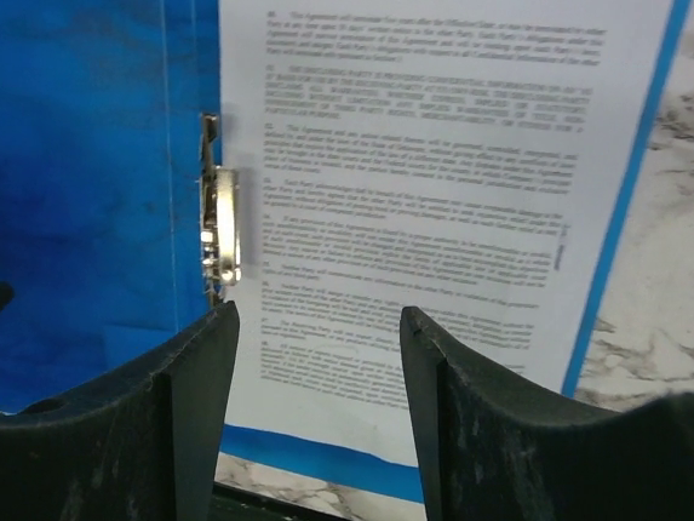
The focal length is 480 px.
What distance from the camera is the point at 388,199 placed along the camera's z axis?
0.269 meters

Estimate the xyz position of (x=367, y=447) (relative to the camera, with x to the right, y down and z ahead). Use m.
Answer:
(0.014, 0.130, 0.331)

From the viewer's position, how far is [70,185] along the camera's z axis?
0.292 meters

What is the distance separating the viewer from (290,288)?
29.5 centimetres

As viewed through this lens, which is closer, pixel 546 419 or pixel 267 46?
pixel 546 419

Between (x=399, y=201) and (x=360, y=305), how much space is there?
0.228 feet

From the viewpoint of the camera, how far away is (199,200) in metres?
0.285

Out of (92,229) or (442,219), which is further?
(92,229)

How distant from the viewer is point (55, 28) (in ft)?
0.849

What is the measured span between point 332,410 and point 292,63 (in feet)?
0.721

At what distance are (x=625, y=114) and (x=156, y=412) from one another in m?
0.255

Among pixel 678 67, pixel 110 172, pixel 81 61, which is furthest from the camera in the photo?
pixel 110 172

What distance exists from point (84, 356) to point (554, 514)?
35.9 cm

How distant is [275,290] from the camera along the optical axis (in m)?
0.297

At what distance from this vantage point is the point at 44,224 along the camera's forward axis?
11.97 inches

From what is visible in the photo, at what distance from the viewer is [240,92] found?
25.7 centimetres

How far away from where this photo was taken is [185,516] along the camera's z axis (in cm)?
9.9

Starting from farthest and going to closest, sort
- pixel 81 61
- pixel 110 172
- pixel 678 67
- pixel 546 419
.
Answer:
pixel 110 172
pixel 81 61
pixel 678 67
pixel 546 419

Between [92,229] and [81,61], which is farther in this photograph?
[92,229]

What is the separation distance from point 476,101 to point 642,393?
0.686 feet

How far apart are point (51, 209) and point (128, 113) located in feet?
0.286

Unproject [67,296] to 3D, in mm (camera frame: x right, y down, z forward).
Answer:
(-193, 25, 321)

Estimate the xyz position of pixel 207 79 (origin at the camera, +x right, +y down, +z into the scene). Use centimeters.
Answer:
(-7.7, -10.0, 25.9)
